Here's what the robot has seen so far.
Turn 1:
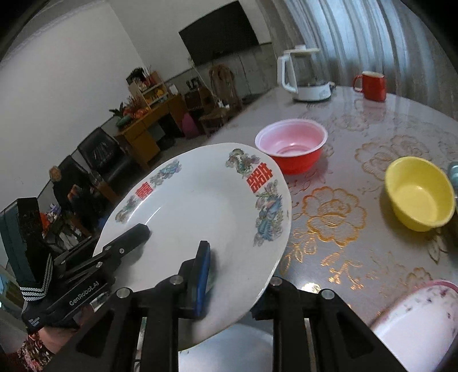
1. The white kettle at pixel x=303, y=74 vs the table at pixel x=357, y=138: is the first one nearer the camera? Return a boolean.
False
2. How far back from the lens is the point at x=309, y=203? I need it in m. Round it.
0.20
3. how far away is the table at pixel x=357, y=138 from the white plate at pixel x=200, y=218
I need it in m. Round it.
0.31
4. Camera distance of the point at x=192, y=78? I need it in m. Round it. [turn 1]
2.02
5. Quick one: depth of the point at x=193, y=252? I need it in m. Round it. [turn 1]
0.14
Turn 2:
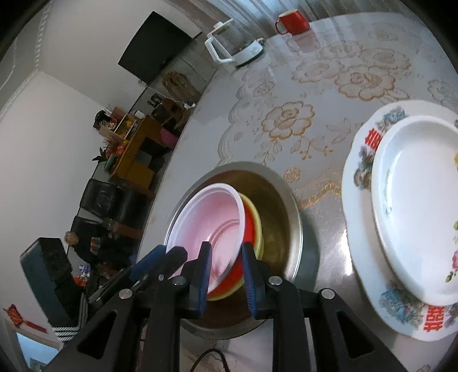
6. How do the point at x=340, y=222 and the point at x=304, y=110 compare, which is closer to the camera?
point at x=340, y=222
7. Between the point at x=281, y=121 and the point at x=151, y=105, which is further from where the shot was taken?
point at x=151, y=105
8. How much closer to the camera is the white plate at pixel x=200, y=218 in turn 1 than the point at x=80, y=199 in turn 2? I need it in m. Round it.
1.94
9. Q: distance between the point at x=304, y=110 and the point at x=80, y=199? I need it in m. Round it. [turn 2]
3.07
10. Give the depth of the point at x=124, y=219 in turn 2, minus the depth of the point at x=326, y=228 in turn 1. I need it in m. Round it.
1.95
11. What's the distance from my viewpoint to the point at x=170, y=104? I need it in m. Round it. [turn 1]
2.37
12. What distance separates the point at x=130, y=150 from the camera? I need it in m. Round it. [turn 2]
2.29
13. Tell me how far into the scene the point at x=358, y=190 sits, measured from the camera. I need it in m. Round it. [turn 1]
0.18
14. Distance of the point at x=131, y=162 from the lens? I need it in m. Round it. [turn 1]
2.16
